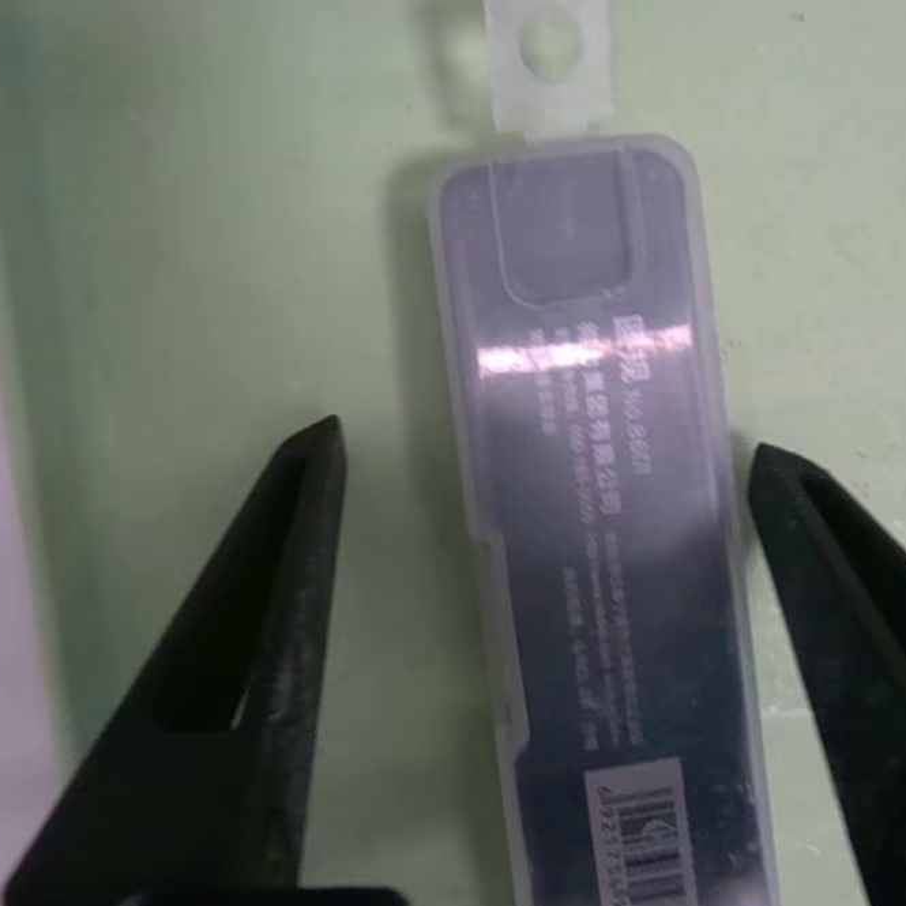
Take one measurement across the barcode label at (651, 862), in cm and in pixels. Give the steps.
True span ≈ 1.3 cm
Endpoints: (595, 870), (691, 858)
Span in the image = √((691 − 595)² + (870 − 858)²) = 97 px
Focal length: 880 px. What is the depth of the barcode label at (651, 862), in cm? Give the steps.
Distance = focal length × true span / span in the image = 880 × 1.3 / 97 = 11.8 cm
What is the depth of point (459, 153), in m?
0.114
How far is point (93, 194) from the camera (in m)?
0.112
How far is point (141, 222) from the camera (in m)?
0.113
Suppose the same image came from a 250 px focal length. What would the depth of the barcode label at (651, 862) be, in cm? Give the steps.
Distance = focal length × true span / span in the image = 250 × 1.3 / 97 = 3.4 cm
